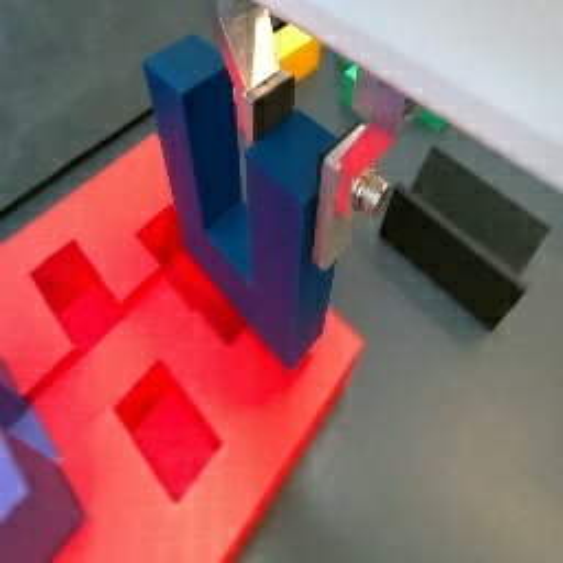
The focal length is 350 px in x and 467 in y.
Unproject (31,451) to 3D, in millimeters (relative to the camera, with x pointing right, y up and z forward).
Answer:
(-116, -60, 162)

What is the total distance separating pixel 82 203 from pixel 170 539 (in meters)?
0.201

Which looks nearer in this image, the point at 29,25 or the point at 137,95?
the point at 29,25

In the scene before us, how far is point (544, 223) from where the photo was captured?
1.008 feet

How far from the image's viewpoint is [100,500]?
0.599 ft

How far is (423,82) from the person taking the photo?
68 mm

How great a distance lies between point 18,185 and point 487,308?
17.41 inches

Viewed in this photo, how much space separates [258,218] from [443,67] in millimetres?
91

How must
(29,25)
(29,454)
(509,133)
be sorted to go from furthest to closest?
(29,25) > (29,454) > (509,133)

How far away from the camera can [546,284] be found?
0.324 metres

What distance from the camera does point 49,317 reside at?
22.7cm

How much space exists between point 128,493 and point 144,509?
0.011 m

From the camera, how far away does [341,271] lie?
0.320 meters

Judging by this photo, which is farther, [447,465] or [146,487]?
[447,465]

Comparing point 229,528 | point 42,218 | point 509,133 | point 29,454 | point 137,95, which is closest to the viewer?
point 509,133

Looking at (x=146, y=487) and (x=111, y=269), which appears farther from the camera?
(x=111, y=269)

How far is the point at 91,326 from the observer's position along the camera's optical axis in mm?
272

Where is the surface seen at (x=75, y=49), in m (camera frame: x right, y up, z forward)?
(-0.207, 0.183, 0.354)

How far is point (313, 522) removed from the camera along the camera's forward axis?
230 millimetres

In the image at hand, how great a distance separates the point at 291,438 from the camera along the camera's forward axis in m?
0.201

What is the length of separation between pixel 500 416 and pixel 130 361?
0.910 ft

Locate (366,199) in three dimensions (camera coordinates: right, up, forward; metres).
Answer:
(0.030, 0.021, 0.112)

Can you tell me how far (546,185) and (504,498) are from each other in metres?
0.280
